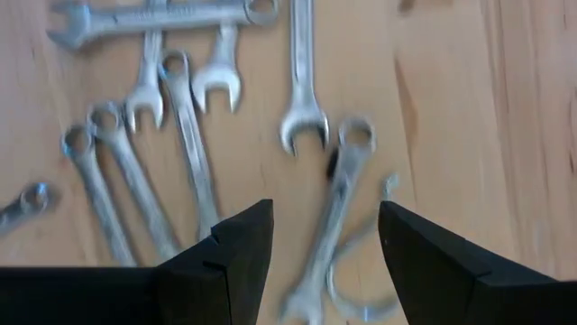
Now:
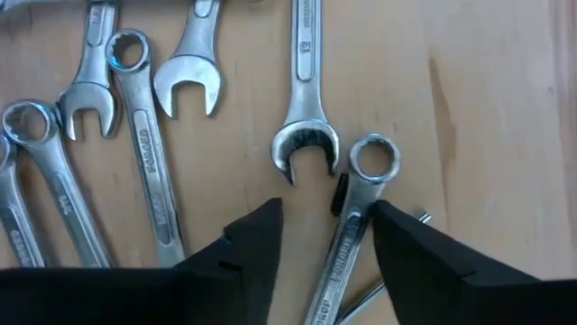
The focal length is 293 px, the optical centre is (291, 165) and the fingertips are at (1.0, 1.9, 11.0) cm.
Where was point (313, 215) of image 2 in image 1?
[312, 181]
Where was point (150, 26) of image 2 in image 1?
[187, 47]
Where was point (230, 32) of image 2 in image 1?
[246, 49]
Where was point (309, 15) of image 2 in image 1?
[303, 33]
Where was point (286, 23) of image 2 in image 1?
[286, 40]
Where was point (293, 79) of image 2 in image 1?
[293, 81]
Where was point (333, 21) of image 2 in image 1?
[321, 37]
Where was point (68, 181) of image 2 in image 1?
[132, 161]
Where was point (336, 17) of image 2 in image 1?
[323, 35]
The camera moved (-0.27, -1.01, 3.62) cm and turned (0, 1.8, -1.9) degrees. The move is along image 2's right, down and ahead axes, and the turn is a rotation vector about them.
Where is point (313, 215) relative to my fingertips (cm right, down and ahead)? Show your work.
In image 1: (312, 181)
Lens distortion: small
Corrected for the turn = (312, 181) rotated by (0, -1.8, 1.9) degrees = (302, 182)
Shift in y = 182 - 215 = -33 px
Pixels from centre = 182 - 165 = 17 px
Depth = (focal length * move down - pixels from centre * move ahead) / shift = (293 * (-1.01) - 17 * 3.62) / (-33) = (-295.93 - 61.54) / (-33) = -357.47 / (-33) = 10.8 cm
Right of the camera = (x - centre x) * depth / focal length = (313 - 291) * 10.8 / 293 = 0.8 cm
Down from the camera = (y - centre y) * depth / focal length = (215 - 165) * 10.8 / 293 = 1.8 cm
Offset = (right, down, depth) - fingertips = (0.8, 1.8, 10.8) - (1.0, 1.9, 11.0) = (-0.2, -0.1, -0.2) cm
Between the fingers? yes
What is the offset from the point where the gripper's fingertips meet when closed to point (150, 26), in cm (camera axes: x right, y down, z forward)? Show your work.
In image 1: (187, 47)
Lens distortion: small
Corrected for the turn = (187, 47) rotated by (0, -1.8, 1.9) degrees = (181, 42)
Shift in x = 181 - 150 = 31 px
Pixels from centre = 181 - 291 = -110 px
Depth = (focal length * move right - pixels from centre * move ahead) / shift = (293 * (-0.27) - (-110) * 3.62) / 31 = (-79.11 - (-398.2)) / 31 = 319.09 / 31 = 10.3 cm
Right of the camera = (x - centre x) * depth / focal length = (150 - 291) * 10.3 / 293 = -5.0 cm
Down from the camera = (y - centre y) * depth / focal length = (26 - 165) * 10.3 / 293 = -4.9 cm
Offset = (right, down, depth) - fingertips = (-5.0, -4.9, 10.3) - (1.0, 1.9, 11.0) = (-6.0, -6.8, -0.7) cm
Between the fingers? no
